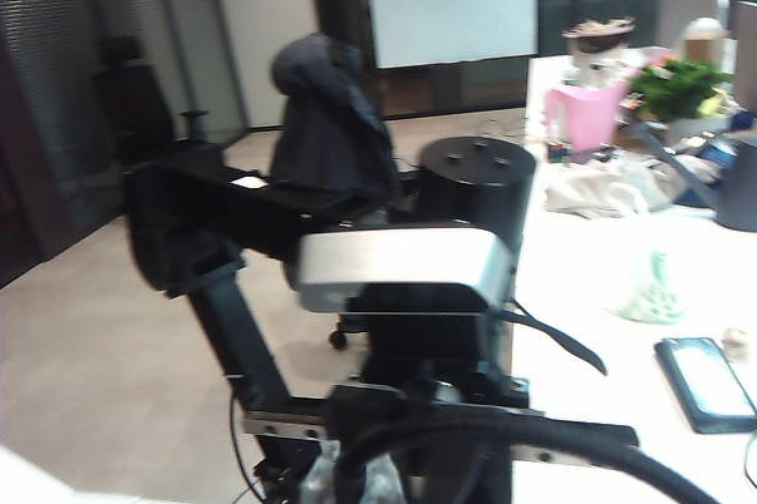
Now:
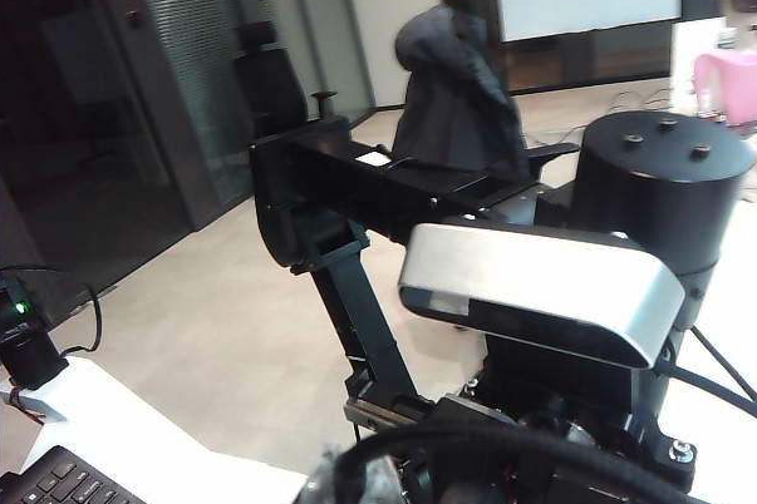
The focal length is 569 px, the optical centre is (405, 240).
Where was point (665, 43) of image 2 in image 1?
[524, 76]
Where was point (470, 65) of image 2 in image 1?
[346, 92]
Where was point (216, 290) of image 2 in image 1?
[73, 323]
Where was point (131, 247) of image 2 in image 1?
out of view
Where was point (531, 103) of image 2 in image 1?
[404, 128]
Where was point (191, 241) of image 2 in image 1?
[40, 272]
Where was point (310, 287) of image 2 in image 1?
[180, 315]
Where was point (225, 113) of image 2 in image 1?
[82, 131]
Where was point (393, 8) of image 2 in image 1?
[268, 30]
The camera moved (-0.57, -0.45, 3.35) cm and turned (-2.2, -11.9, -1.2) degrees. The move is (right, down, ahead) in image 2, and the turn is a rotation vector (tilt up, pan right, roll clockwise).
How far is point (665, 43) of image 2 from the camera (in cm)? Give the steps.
In image 1: (524, 76)
Lens distortion: small
Corrected for the turn = (524, 76) rotated by (2.2, 11.9, 1.2) degrees = (661, 44)
Parallax in x = 661 - 665 = -4 px, too small to triangulate
Estimated depth ≈ 424.6 cm
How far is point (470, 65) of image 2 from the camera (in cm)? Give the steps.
In image 1: (346, 92)
Lens distortion: small
Corrected for the turn = (346, 92) rotated by (2.2, 11.9, 1.2) degrees = (468, 68)
Parallax in y = 68 - 65 = 3 px, too small to triangulate
Estimated depth ≈ 146.2 cm
